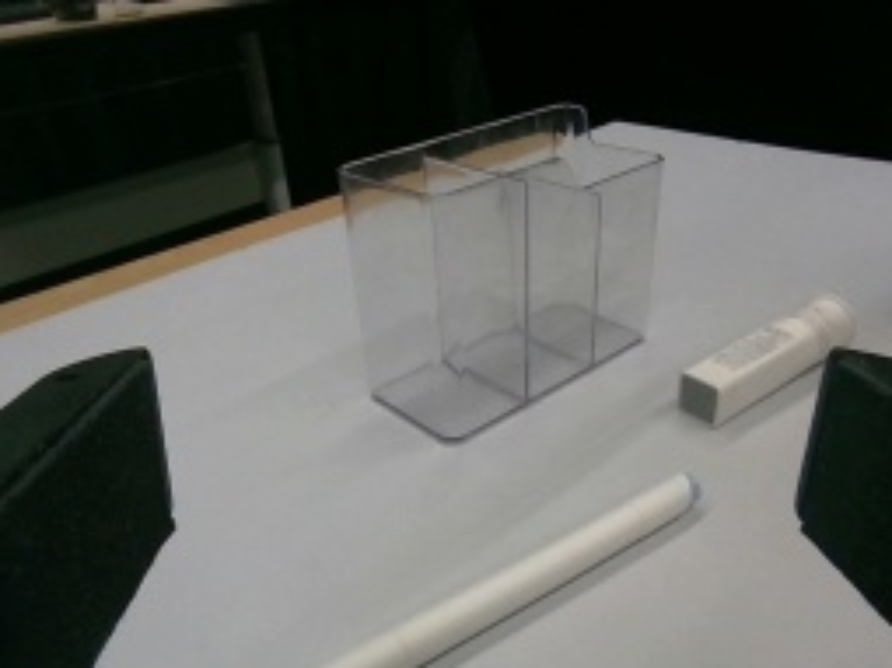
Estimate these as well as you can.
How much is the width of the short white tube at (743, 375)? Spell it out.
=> two centimetres
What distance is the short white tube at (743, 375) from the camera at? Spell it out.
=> thirty centimetres
